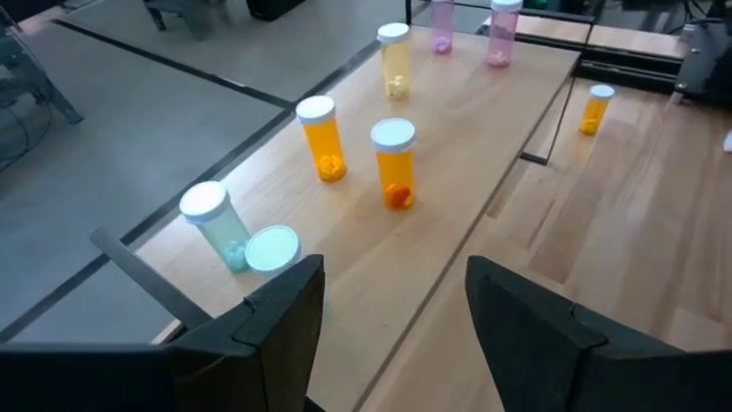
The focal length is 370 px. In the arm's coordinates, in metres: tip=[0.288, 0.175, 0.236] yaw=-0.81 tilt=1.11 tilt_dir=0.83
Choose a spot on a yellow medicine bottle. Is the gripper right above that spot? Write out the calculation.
Yellow medicine bottle: at (316, 108)
Going straight down, the gripper lands at: (417, 386)
Error right in the image ≈ -0.051 m
Error up in the image ≈ 0.158 m
Image right, in the arm's axes = (cos(yaw), sin(yaw)) = (cos(-0.81), sin(-0.81)) = (0.689, -0.724)
Image up, in the arm's axes = (-sin(yaw), cos(yaw)) = (0.724, 0.689)
Move = error right · image right + error up · image up = -0.051 · (0.689, -0.724) + 0.158 · (0.724, 0.689) = (0.079, 0.146) m
Goal = tip + move = (0.288, 0.175) + (0.079, 0.146) = (0.367, 0.321) m
Distance to move = √(0.079² + 0.146²) = 0.166 m
Lined up (within 0.02 m)? 0.166 ≥ 0.02, so no
